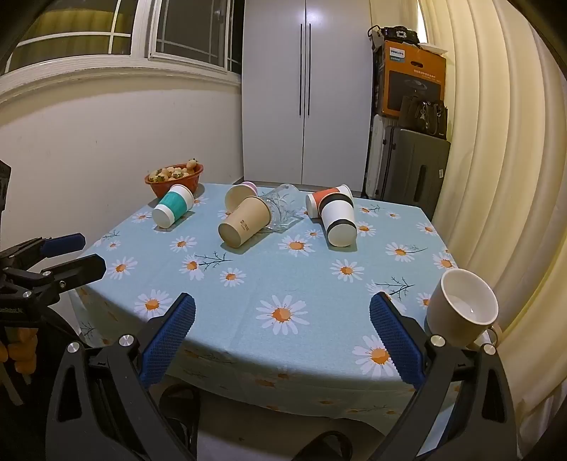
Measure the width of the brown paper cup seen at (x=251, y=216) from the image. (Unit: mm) It's about 55 millimeters across.
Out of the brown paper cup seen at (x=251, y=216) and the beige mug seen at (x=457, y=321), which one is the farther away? It would be the brown paper cup.
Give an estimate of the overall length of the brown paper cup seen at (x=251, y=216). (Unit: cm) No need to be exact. Around 10 centimeters, longest side.
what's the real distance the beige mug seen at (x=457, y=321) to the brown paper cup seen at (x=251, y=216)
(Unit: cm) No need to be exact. I get 35 centimeters.
